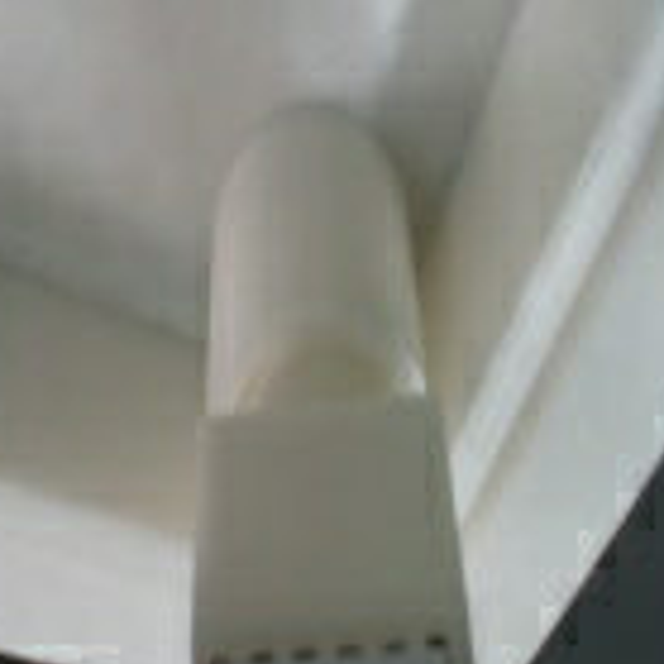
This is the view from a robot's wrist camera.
(1) Depth check: is the spot at pixel (647, 618) in front of the spot at pixel (379, 327) from the camera's point of view?
Solution: No
(2) So how far is the spot at pixel (112, 140) from the spot at pixel (647, 618)? Tell me briefly.
Solution: 14.2 cm
(3) Along the viewing direction, how far away is the spot at pixel (112, 140)? Tell me briefly.
Solution: Somewhere near 11.8 cm.
(4) Distance of the spot at pixel (179, 265) from the lens? Tell me briefly.
Solution: That's 12.9 cm.
(5) What's the as-the-crow-flies distance from the spot at pixel (179, 265) to the spot at pixel (398, 441)? Tell me briefly.
Solution: The distance is about 6.2 cm.
(6) The spot at pixel (489, 384) is how far from the camera? Tell me briefly.
Solution: That's 10.8 cm.
(7) Q: distance between the spot at pixel (379, 327) and the spot at pixel (417, 523)? Tell me briefly.
Solution: Around 3.0 cm.
(8) how far away is the spot at pixel (398, 441) from the camera in this shot
Tell me briefly.
Solution: Somewhere near 7.9 cm.
